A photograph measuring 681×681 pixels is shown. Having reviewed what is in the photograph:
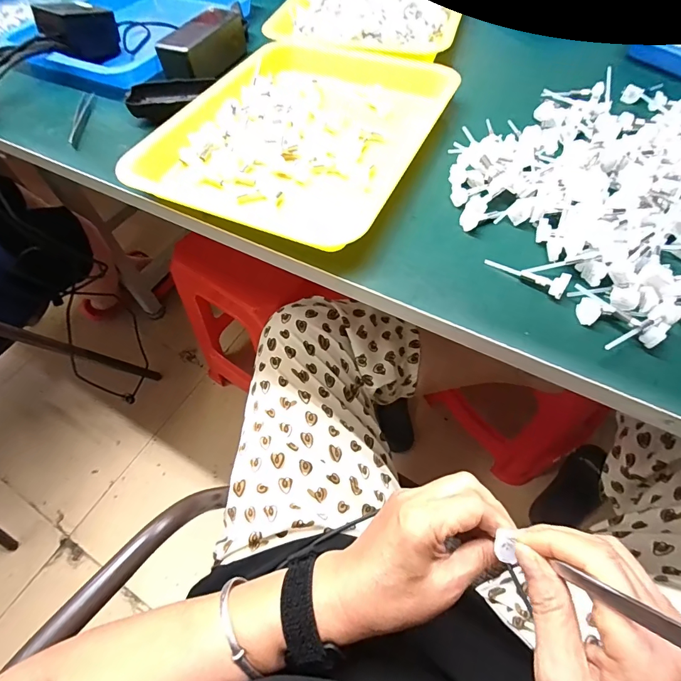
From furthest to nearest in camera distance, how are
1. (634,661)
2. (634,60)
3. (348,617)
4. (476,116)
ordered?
1. (634,60)
2. (476,116)
3. (348,617)
4. (634,661)

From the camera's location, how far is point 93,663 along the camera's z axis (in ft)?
0.801

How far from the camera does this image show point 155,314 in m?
1.242

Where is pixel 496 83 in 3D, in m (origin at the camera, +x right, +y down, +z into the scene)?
(0.195, -0.322, 0.487)

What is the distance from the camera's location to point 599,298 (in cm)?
29.9

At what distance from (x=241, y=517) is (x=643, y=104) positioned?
2.141 feet

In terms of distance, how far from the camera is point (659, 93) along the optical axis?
1.469ft

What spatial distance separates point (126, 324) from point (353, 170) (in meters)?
1.109

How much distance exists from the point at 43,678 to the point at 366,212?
1.310 feet

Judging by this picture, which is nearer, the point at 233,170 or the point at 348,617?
the point at 348,617

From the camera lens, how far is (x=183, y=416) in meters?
1.058

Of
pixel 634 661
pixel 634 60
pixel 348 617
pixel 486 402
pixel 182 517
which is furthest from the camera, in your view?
pixel 486 402

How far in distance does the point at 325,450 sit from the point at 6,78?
631 millimetres

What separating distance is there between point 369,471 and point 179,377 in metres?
0.837

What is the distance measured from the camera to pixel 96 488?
96.9 cm

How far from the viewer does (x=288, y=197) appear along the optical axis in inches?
15.04

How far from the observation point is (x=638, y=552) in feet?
1.330

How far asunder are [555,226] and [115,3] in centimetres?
81.4

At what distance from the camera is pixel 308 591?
9.92 inches

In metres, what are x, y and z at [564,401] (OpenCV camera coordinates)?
(0.402, 0.110, 0.700)

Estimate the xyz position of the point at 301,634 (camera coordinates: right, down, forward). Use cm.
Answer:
(-2.4, 18.1, 24.0)

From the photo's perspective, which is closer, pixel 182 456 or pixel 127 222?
pixel 182 456
